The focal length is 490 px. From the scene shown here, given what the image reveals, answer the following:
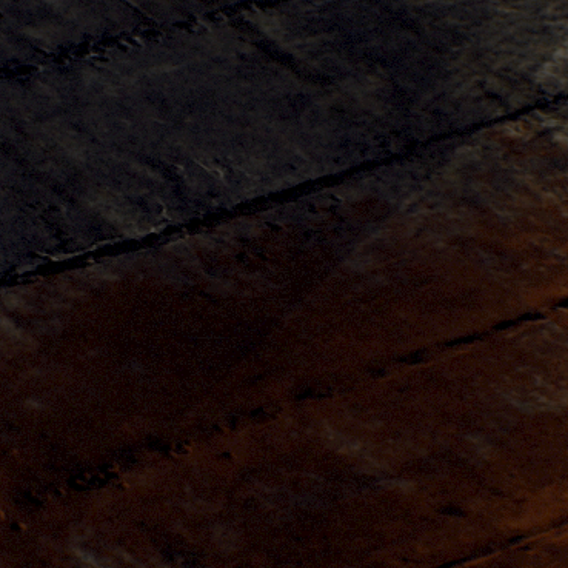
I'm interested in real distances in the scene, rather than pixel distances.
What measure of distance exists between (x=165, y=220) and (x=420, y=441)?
46 cm

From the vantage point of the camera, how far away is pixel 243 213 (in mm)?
670

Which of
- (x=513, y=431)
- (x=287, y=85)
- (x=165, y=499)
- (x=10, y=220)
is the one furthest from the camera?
(x=513, y=431)

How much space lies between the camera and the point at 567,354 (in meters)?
0.77

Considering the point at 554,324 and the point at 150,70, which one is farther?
the point at 554,324

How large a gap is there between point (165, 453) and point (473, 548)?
0.43 meters

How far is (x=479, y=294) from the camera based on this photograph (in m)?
0.74

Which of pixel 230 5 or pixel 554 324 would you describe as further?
pixel 554 324

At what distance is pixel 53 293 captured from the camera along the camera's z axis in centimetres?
61

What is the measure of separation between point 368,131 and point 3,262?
20.9 inches

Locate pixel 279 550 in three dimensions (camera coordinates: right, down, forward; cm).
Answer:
(-1, 35, 67)

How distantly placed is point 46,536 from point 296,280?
461 mm

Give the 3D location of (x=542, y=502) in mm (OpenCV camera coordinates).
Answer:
(340, 293, 754)

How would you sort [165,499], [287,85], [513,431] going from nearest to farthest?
[165,499] < [287,85] < [513,431]

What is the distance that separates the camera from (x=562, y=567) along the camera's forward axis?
758 mm

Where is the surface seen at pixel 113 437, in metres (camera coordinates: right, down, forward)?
(-0.22, 0.20, 0.62)

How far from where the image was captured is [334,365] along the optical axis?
69 centimetres

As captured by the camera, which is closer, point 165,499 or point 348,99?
point 165,499

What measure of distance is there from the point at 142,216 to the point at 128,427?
278 mm

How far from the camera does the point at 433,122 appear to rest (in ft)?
2.41

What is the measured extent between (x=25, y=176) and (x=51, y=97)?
0.11m

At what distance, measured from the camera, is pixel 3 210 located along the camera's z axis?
596 millimetres

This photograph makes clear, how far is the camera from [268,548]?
2.19 feet
